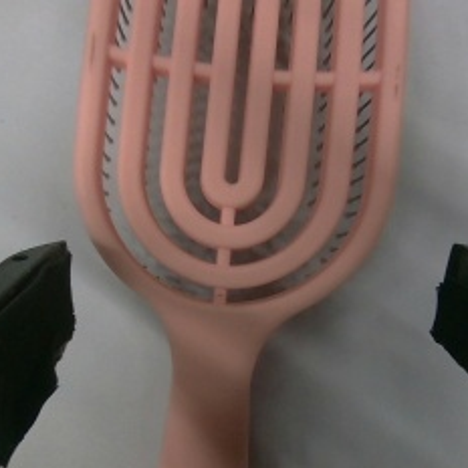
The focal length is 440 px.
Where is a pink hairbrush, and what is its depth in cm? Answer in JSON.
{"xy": [237, 138], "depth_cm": 10.7}
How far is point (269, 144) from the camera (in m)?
0.10
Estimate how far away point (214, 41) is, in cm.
10.3
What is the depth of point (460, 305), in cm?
8.5
